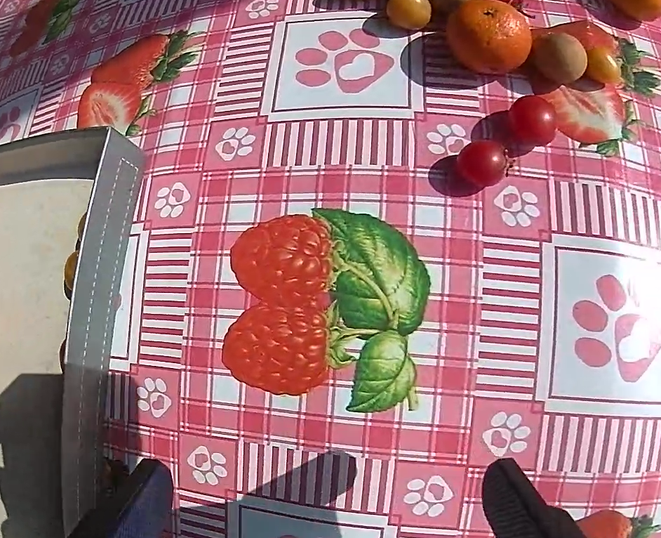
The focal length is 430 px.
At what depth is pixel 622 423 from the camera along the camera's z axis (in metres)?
0.144

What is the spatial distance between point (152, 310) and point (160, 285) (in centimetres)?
1.3

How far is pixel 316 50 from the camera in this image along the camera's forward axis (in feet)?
0.670

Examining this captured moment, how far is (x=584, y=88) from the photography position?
0.572ft

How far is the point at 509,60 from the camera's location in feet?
0.540

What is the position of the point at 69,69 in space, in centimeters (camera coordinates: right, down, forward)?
(-18.1, -15.2, 24.4)

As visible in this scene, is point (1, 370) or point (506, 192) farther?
point (1, 370)

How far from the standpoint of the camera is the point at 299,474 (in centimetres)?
16.6

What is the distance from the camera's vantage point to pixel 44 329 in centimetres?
20.2

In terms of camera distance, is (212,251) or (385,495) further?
(212,251)

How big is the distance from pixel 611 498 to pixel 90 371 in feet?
0.802

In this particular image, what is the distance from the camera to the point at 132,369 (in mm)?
190

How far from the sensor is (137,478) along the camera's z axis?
9.0 cm

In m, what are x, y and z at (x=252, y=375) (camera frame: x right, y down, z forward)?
(-0.033, 0.045, 0.178)

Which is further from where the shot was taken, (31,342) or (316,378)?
(31,342)

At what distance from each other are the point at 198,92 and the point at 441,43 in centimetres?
12.7

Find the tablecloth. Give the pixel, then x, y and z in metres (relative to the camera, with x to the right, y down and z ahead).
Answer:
(330, 163), at (0.000, -0.047, 0.189)

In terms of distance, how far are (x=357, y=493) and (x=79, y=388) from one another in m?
0.133
